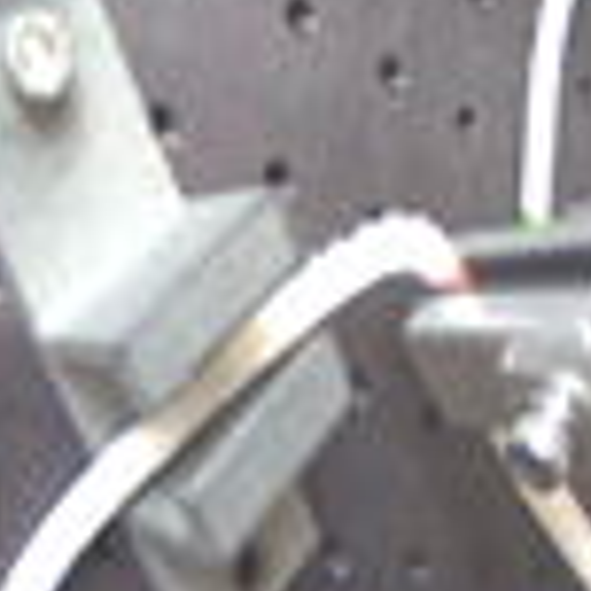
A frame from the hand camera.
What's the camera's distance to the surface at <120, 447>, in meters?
Its depth is about 0.116 m.
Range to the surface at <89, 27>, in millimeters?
Around 118 mm.
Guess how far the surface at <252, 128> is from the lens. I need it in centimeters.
It's about 14.1 cm away.
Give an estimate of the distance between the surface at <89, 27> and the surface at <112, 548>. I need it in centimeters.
Around 6.1 cm, point to point.
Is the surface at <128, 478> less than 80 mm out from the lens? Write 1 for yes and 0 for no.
0
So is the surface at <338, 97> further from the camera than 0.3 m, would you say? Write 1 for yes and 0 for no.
0
